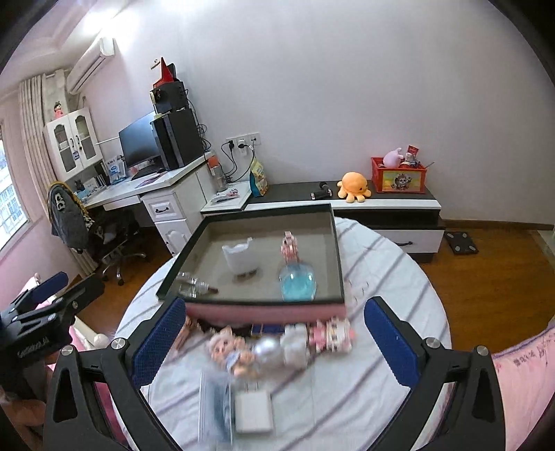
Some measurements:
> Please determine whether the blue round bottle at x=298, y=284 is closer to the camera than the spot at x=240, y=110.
Yes.
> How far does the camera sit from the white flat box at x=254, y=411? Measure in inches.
6.8 in.
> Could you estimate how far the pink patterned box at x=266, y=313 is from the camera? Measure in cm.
26.6 cm.
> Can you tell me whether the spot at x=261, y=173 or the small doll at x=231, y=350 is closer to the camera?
The small doll at x=231, y=350.
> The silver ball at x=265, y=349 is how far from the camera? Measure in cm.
22.3 cm.
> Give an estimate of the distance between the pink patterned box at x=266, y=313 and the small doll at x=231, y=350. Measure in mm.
67 mm.
